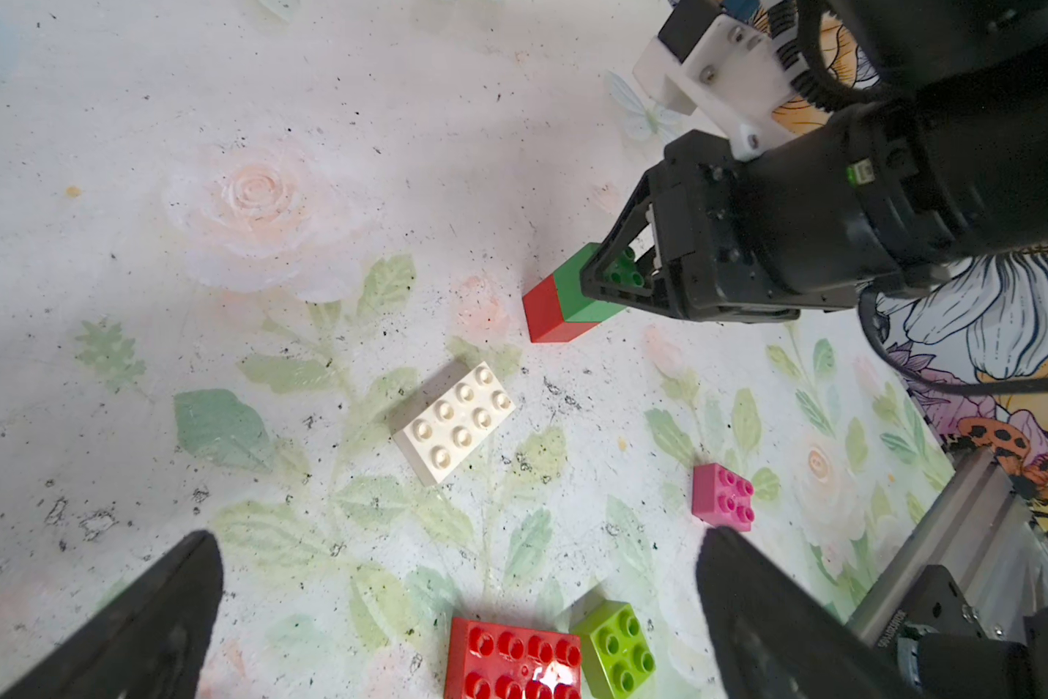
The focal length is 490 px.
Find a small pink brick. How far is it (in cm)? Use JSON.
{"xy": [723, 492], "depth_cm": 32.7}
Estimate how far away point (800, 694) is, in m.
0.07
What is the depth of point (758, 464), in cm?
37.7
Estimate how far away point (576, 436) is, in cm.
31.9
